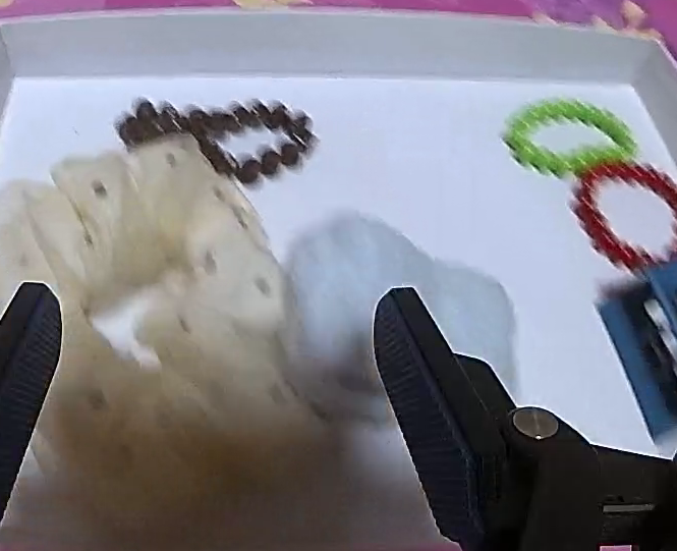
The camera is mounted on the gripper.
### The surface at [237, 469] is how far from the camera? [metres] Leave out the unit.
0.170

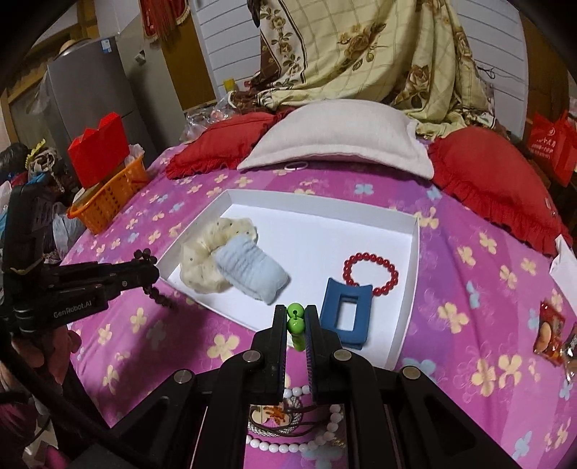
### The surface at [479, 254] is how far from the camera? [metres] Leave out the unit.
0.237

